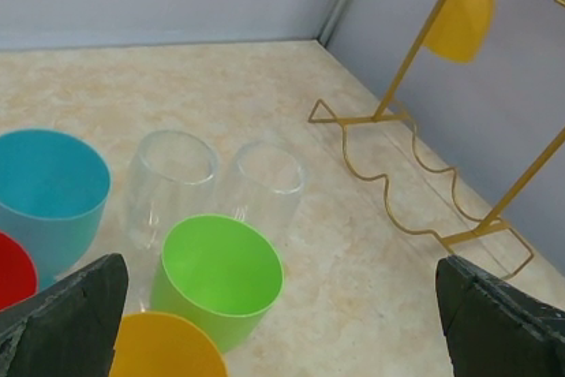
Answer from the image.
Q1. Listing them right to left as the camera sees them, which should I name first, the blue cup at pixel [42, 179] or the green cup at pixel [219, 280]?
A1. the green cup

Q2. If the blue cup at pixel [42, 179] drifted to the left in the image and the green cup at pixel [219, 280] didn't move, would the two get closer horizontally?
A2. no

